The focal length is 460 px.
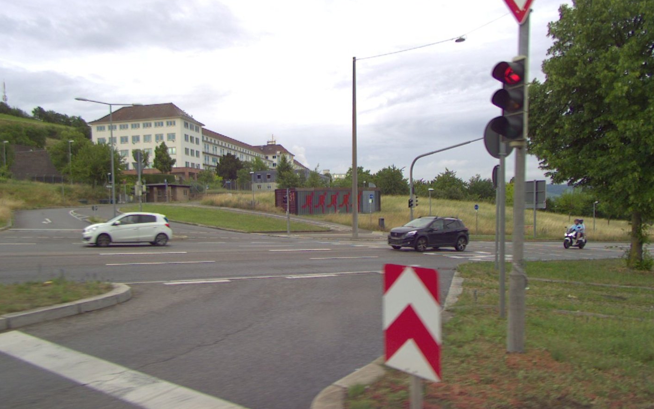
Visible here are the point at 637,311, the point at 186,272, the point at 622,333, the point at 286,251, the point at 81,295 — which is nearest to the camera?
the point at 622,333

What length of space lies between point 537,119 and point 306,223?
76.6 ft

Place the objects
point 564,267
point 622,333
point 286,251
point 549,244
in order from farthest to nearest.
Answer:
point 549,244
point 286,251
point 564,267
point 622,333

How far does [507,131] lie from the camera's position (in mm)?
4989

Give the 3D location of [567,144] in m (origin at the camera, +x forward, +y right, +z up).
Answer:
(15.74, 7.72, 1.82)

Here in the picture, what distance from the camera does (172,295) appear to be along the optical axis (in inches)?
302

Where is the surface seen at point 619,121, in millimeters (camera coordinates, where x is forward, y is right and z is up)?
(14105, 8297, 2267)

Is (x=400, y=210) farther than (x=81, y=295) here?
Yes

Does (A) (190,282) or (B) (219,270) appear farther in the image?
(B) (219,270)

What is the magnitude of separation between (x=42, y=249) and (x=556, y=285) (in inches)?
591

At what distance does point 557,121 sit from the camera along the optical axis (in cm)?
1575

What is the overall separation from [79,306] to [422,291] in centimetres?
547

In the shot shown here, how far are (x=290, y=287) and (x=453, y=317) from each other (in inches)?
147

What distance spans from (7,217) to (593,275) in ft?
110

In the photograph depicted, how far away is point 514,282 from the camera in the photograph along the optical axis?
509cm

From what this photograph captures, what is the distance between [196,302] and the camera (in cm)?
734

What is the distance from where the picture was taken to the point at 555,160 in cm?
1505

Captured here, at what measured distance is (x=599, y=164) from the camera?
1461 centimetres

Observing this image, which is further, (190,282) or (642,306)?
(190,282)

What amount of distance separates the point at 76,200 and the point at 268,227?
37649 millimetres

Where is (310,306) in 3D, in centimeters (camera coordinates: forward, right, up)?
(729, -27, -158)

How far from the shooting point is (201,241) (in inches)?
830

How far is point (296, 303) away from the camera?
7479mm
